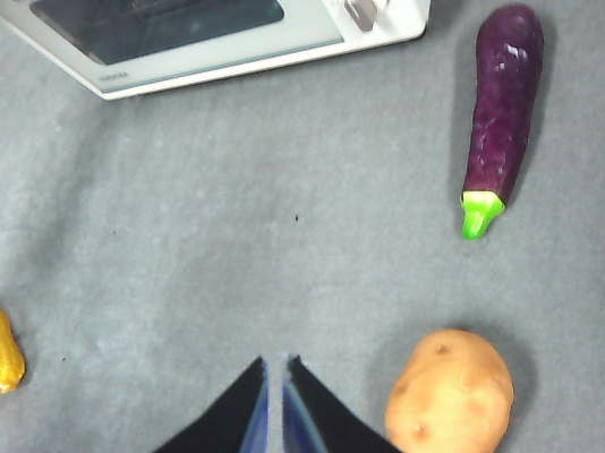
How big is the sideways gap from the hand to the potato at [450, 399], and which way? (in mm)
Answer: My estimate is 91 mm to the right.
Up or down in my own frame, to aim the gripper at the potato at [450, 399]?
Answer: Move the gripper down.
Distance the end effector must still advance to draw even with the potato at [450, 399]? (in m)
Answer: 0.114 m or so.
